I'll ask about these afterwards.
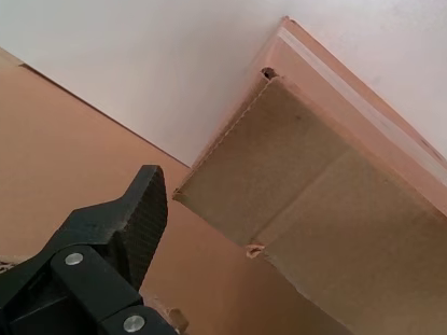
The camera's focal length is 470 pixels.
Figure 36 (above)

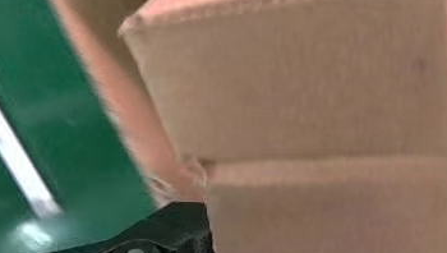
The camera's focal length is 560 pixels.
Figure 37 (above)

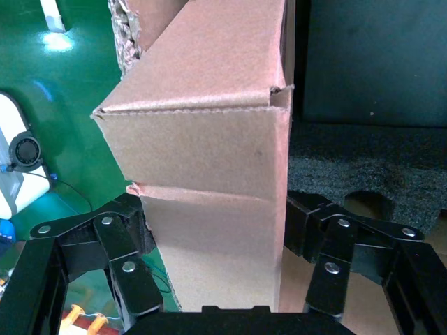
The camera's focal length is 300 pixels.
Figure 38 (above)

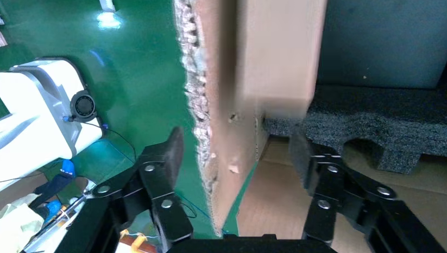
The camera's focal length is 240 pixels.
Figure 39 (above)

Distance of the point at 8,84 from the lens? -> 125.5 centimetres.
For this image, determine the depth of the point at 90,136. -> 143.5 centimetres.
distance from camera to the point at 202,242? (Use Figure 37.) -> 13.5 centimetres.
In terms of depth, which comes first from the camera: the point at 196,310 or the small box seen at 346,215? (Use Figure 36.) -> The small box seen at 346,215.
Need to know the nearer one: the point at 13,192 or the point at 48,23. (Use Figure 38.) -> The point at 48,23.
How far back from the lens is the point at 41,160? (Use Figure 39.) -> 131.8 centimetres.
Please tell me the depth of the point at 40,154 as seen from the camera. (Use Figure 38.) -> 134.4 centimetres.
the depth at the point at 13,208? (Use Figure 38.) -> 131.8 centimetres.
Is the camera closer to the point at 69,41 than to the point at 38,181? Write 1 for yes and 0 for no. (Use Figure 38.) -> 1
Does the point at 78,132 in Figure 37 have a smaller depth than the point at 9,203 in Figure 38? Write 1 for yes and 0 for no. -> 1
